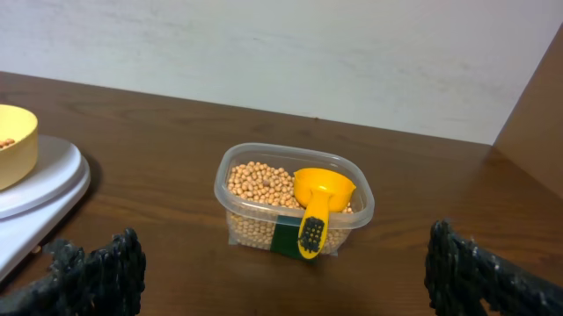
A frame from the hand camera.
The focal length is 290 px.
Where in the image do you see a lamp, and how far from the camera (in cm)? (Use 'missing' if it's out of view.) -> missing
